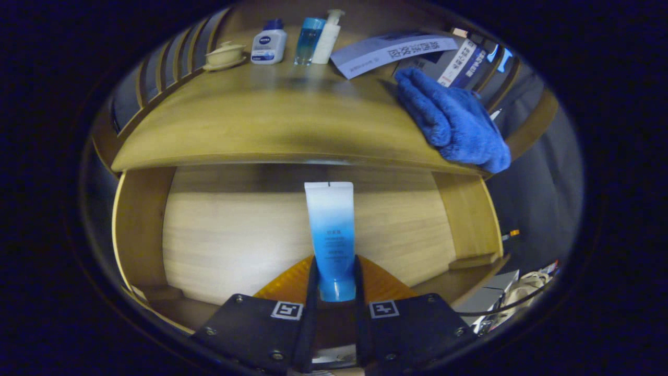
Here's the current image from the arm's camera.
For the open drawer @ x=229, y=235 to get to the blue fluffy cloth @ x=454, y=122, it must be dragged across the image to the right.
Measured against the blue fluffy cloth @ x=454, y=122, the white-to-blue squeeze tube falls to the left in the image.
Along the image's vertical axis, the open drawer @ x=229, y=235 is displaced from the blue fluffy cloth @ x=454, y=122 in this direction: down.
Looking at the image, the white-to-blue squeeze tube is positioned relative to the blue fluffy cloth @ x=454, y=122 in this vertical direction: down.
